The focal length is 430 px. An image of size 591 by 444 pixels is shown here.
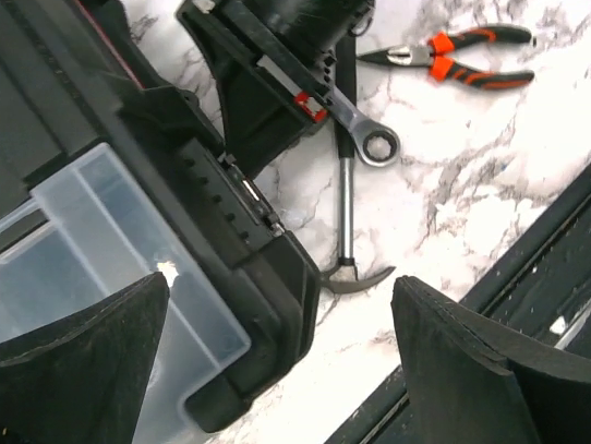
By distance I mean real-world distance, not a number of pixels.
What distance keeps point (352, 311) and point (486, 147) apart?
0.642 ft

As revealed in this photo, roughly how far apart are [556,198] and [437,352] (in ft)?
1.192

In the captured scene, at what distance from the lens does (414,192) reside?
387 mm

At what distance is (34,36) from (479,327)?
0.205 metres

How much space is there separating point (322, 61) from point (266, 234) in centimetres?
11.6

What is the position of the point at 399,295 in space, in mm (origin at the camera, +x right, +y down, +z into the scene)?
(34, 24, 138)

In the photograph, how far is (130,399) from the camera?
0.377ft

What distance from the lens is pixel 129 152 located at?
0.178 metres

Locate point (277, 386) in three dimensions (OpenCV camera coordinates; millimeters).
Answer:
(-15, 142, 364)

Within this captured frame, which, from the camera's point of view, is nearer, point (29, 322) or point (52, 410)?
point (52, 410)

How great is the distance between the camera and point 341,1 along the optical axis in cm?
23.1

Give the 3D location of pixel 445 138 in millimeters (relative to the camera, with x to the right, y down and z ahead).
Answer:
(138, -77, 393)

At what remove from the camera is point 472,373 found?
0.081 m

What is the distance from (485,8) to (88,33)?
14.34 inches

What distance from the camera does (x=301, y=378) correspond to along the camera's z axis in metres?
0.366

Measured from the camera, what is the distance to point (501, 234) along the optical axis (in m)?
0.386

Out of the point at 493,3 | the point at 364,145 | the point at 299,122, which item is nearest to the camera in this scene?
the point at 299,122

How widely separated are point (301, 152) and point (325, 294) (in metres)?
0.128

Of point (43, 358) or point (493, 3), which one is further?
point (493, 3)

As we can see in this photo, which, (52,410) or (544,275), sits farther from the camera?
(544,275)

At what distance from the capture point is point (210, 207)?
19.5 centimetres

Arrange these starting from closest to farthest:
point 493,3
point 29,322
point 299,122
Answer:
point 29,322 < point 299,122 < point 493,3

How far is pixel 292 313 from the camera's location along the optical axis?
18.2 centimetres
